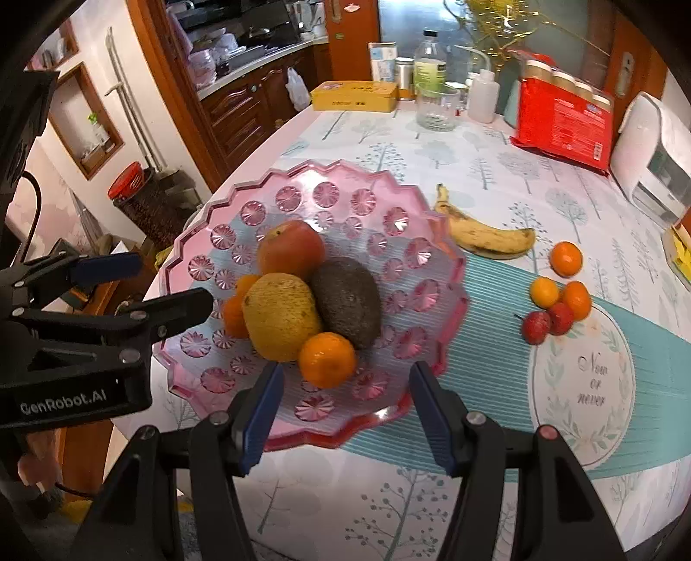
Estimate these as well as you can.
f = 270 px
- the point at column 527, row 383 range from camera: 204 mm
- camera depth of the point at column 305, row 403: 181 mm
- depth reading for the point at column 511, row 183: 333 mm
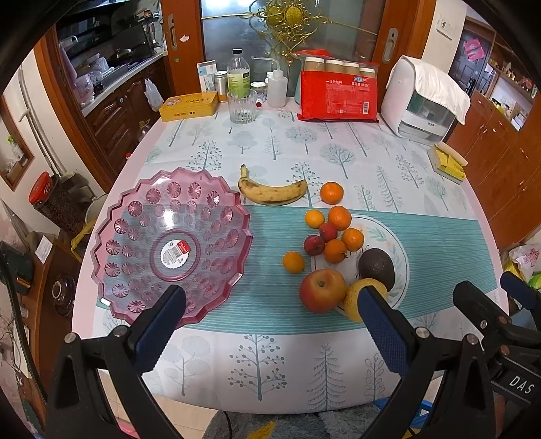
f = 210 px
- the point at column 331, row 341 range from camera: 277 mm
- camera depth of the point at column 221, row 248: 319 mm
- depth reading for the point at column 108, row 183: 1041 mm
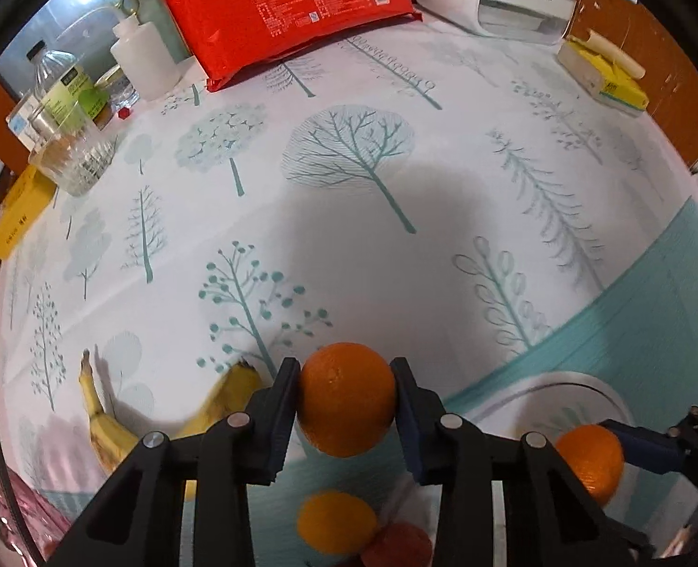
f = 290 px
- the point at column 232, row 359 range from camera: 143 mm
- camera depth of the point at column 114, row 406: 134 mm
- depth reading for the point at column 491, row 175: 174 mm
